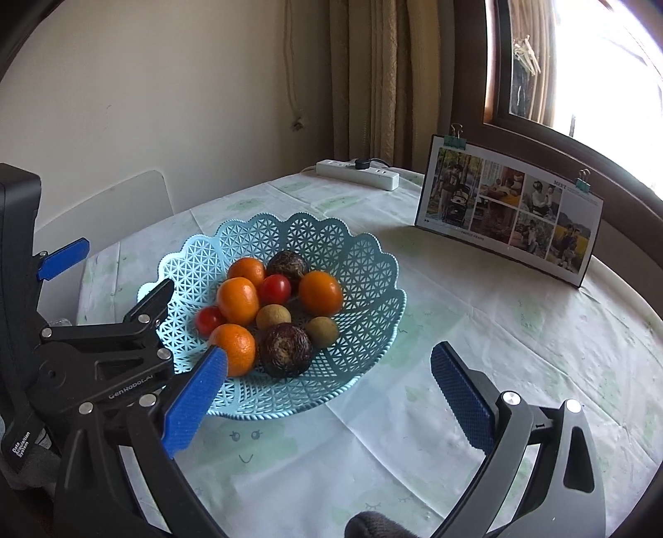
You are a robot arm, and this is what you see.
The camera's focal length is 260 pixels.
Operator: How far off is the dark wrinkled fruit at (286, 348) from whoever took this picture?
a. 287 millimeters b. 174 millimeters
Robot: b
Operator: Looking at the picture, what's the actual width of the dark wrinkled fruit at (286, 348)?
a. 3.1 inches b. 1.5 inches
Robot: b
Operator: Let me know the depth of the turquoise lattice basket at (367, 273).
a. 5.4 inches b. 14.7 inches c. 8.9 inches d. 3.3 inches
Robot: c
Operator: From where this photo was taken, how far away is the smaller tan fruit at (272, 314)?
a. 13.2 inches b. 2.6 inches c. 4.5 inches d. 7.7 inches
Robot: d
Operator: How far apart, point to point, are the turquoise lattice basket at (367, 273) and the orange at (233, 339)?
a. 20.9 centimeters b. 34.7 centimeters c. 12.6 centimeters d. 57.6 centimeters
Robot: c
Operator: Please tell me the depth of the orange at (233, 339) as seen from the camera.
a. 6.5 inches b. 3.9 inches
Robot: a
